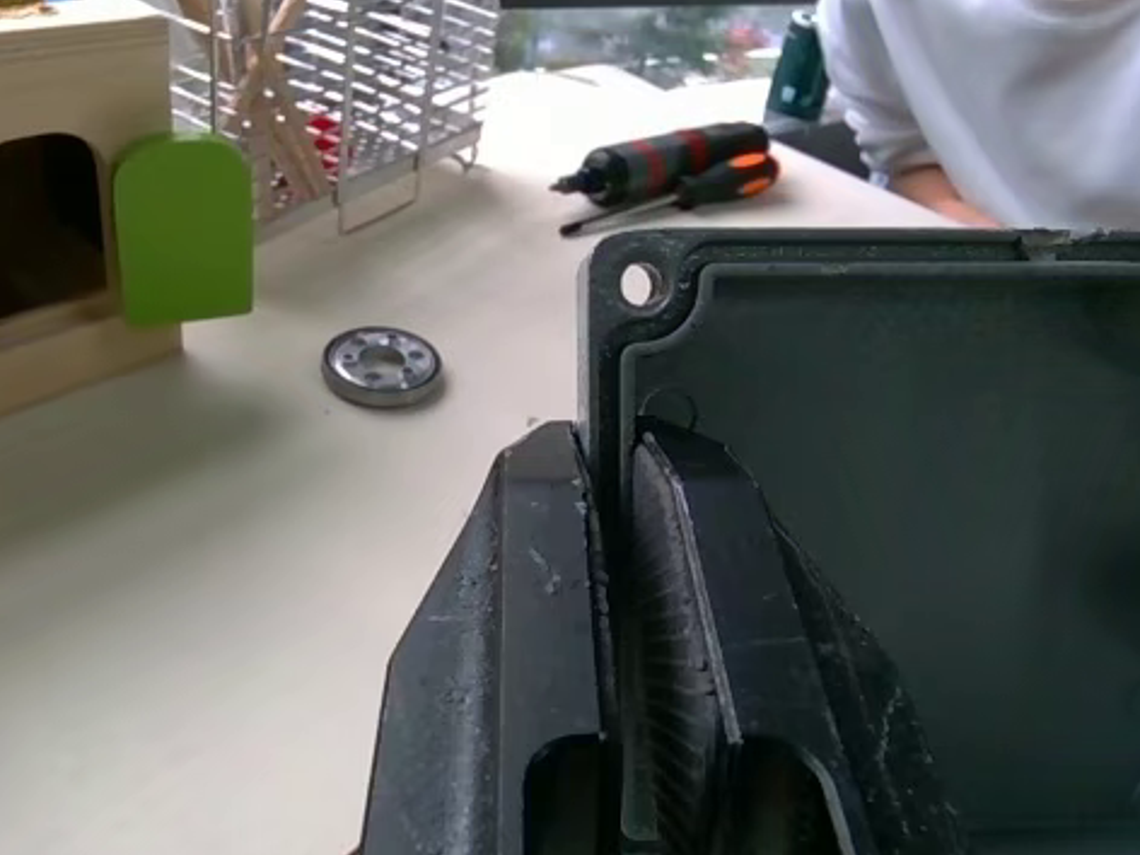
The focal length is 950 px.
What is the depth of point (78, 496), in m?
0.314
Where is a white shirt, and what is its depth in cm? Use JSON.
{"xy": [1054, 27], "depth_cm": 74.3}
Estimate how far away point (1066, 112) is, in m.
0.760
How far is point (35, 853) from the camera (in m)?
0.223
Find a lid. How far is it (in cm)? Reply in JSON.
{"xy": [945, 547], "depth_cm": 10.9}
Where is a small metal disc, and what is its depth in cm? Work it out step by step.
Pixel: (380, 368)
Edges: (322, 368), (443, 368)
Size in pixels = 443 - 322 = 121 px
Physical size ≈ 4.8 cm
Distance from the camera = focal length · physical size / size in pixels = 950 · 4.8 / 121 = 37.7 cm
